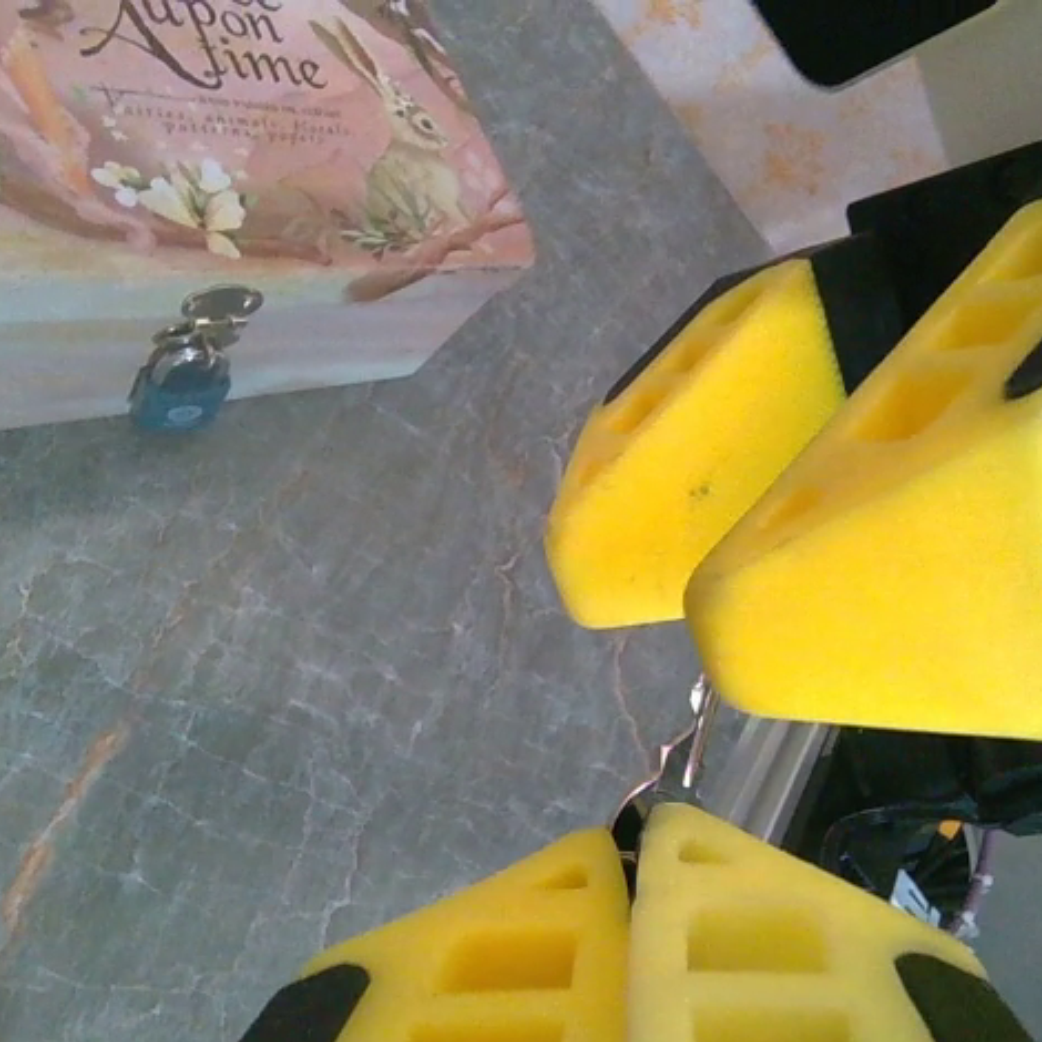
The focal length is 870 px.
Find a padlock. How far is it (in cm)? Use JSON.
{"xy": [180, 391], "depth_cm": 26.2}
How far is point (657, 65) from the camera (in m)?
0.638
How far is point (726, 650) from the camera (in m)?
0.084
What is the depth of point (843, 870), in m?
0.437
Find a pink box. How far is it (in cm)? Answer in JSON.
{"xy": [211, 158], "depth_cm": 24.1}
